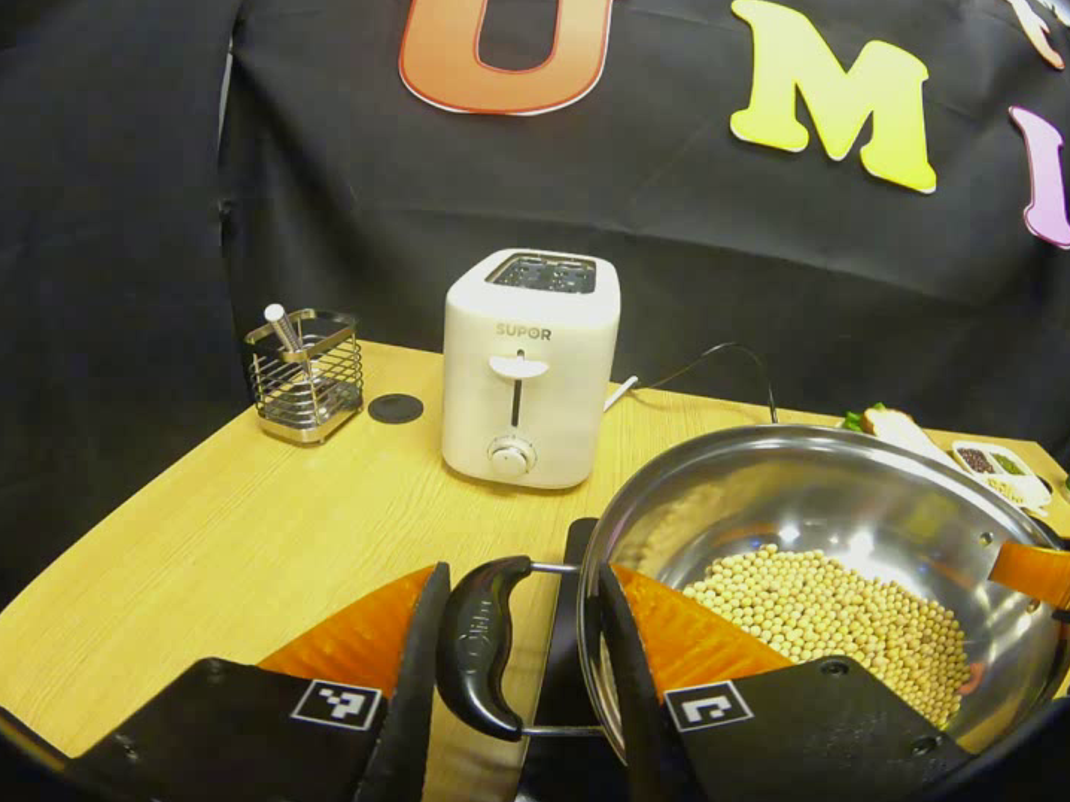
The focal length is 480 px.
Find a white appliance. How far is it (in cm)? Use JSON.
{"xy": [531, 325], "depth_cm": 28.2}
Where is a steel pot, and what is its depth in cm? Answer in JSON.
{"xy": [796, 486], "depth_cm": 23.4}
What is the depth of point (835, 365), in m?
0.58
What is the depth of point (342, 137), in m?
0.51
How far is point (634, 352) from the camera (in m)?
0.61
